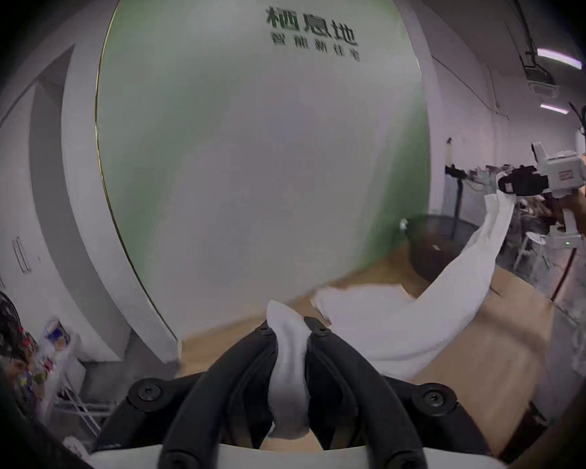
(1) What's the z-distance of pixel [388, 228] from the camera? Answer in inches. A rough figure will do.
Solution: About 26 inches
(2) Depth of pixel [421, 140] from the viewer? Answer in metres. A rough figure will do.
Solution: About 0.62 metres
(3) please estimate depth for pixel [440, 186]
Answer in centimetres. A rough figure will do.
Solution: About 166 centimetres
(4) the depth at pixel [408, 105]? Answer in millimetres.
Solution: About 541 millimetres
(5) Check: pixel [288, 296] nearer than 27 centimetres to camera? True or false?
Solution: False
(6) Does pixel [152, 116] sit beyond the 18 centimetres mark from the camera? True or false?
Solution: True
